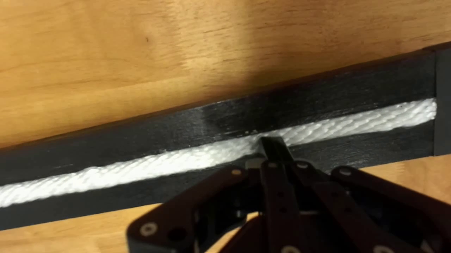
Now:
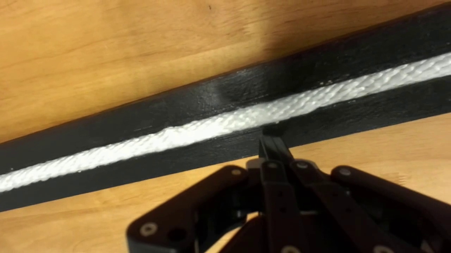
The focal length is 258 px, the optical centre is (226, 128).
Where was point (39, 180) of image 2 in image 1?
out of view
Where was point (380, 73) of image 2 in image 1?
[305, 124]
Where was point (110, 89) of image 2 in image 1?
[41, 115]
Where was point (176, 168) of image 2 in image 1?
[100, 208]
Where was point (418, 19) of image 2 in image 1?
[338, 74]
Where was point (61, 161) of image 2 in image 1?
out of view
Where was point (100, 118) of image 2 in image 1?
[15, 151]
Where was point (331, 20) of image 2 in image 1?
[268, 62]
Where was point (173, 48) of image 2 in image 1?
[109, 78]
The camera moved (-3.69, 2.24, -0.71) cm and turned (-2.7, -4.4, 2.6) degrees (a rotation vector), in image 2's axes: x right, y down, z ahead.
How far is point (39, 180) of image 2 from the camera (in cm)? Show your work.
Match in image 1: out of view, so can't triangulate
Depth by eye ≈ 24.3 cm
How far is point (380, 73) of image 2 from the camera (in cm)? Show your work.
Match in image 1: (305, 124)
Lens distortion: small
Without the rotation = (305, 124) rotated by (2.7, 4.4, -2.6) degrees = (327, 107)
Parallax in x = 327 − 380 = -53 px
Pixels from centre = 327 − 226 = 101 px
Depth = (focal length × move right − pixels from centre × move ahead) ÷ parallax = (258 × (-3.69) − 101 × (-0.71)) ÷ (-53) = (-952.02 − (-71.71)) ÷ (-53) = -880.31 ÷ (-53) = 16.6 cm
